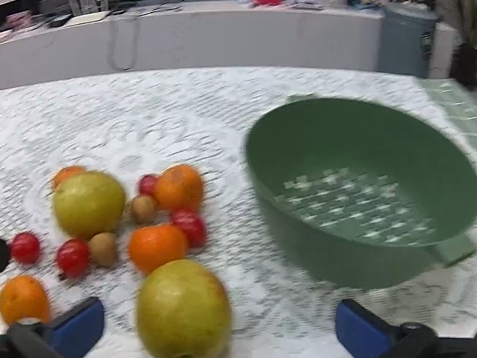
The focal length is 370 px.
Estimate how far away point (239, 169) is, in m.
0.395
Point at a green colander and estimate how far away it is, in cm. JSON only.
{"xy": [366, 195], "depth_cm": 35.4}
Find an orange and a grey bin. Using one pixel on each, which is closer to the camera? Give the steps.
Orange: at (153, 246), depth ≈ 27.1 cm
Grey bin: at (407, 28), depth ≈ 120.1 cm
Comparison: 27.1 < 120.1
Answer: orange
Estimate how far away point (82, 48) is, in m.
1.560
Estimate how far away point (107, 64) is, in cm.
161.7
